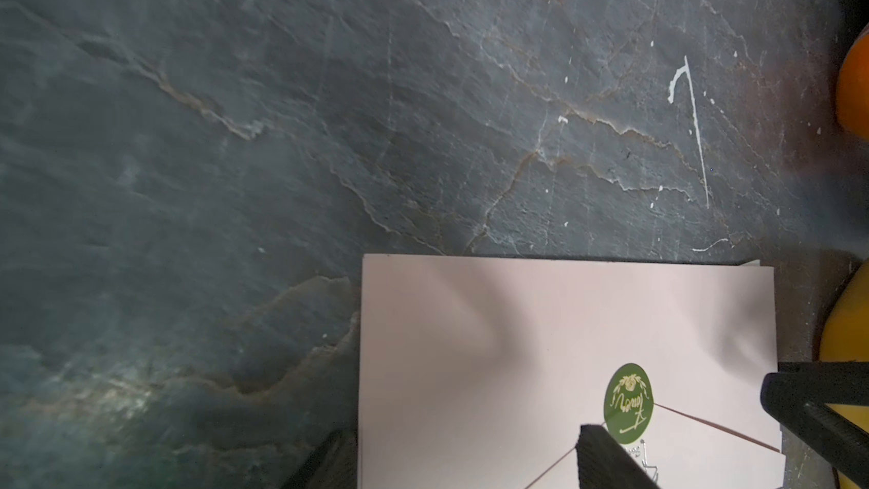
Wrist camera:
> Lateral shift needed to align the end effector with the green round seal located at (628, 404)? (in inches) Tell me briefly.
Close to 2.8 in right.
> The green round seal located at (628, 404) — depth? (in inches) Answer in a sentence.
It's 5.9 in away.
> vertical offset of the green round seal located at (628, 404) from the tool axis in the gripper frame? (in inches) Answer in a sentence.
Move the gripper 1.3 in down.
